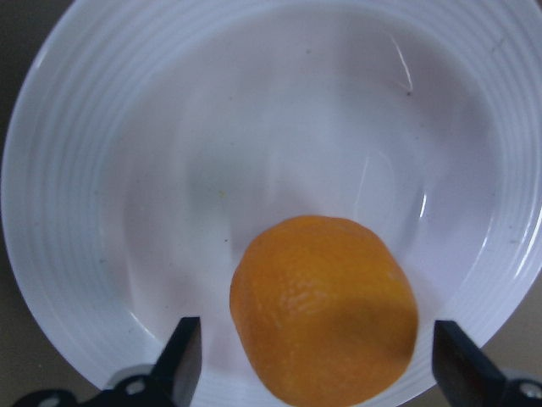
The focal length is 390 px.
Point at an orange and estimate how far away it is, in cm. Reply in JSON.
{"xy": [323, 303], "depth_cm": 12.7}
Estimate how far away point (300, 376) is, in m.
0.130
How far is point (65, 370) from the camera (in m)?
0.204
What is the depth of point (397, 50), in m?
0.141
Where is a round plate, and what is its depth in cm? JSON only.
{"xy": [178, 126], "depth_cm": 14.5}
